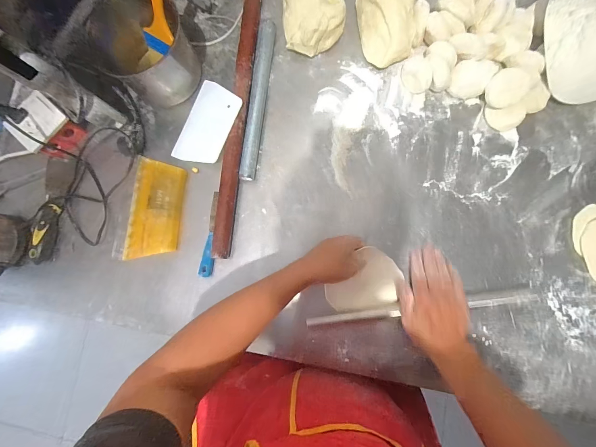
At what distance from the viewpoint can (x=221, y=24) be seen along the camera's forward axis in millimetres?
522

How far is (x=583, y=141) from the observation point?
0.44 metres

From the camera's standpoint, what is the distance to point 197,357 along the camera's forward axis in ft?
0.97

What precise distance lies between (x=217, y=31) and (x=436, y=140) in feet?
1.49

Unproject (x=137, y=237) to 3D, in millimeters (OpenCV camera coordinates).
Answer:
(-285, 25, 486)

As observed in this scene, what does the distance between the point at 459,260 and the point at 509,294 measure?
0.265 ft

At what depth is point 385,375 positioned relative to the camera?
0.43m

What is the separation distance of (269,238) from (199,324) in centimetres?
19.4

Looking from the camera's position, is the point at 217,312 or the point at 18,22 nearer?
the point at 217,312

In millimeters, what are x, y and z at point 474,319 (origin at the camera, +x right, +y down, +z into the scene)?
(280, 152, 432)

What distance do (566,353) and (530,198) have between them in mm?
239

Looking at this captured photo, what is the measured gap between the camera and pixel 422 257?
0.44 meters

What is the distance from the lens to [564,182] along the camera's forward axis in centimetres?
43.6

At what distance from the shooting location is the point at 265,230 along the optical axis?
0.47 meters

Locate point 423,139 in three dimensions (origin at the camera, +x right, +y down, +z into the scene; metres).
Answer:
(0.216, -0.144, 0.469)

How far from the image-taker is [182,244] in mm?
480

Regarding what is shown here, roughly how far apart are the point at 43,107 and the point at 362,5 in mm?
580

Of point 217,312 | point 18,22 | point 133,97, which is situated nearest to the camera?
point 217,312

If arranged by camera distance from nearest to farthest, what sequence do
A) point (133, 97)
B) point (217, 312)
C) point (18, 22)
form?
point (217, 312)
point (18, 22)
point (133, 97)

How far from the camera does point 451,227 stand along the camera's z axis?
0.45 metres

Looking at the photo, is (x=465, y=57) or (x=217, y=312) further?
(x=465, y=57)

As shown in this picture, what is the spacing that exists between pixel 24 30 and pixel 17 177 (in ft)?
0.87

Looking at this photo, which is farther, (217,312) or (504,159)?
(504,159)
